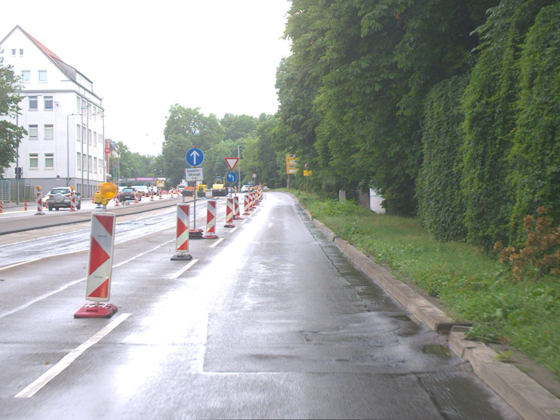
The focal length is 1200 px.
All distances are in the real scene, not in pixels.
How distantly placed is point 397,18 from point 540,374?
25.8m

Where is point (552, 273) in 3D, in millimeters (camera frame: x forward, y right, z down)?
(16450, 3747, 865)

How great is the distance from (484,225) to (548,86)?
5393mm

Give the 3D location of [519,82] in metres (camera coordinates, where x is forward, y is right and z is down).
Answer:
(21.64, 4.32, -2.30)

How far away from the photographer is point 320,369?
10219 millimetres

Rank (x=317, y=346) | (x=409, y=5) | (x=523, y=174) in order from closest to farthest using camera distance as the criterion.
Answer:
(x=317, y=346), (x=523, y=174), (x=409, y=5)

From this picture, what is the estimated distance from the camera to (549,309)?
1307 cm

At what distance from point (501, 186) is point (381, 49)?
12.0 meters

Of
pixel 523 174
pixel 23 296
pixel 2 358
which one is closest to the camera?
pixel 2 358

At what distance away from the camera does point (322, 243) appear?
34.6 metres

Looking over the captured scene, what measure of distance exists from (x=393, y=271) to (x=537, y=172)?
349 centimetres

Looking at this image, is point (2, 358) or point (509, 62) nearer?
point (2, 358)

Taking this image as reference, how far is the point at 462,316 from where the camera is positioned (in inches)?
519

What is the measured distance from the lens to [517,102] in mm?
22232

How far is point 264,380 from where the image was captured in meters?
9.68

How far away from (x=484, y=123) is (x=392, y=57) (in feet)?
34.8

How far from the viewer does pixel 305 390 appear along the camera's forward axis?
928cm

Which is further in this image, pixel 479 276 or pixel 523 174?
pixel 523 174

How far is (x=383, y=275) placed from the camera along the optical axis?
2120 centimetres

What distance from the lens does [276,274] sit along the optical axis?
2182cm

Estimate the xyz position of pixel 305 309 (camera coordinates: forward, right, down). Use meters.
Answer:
(15.45, 0.33, 1.28)

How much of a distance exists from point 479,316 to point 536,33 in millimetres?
9057

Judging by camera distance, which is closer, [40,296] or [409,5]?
[40,296]
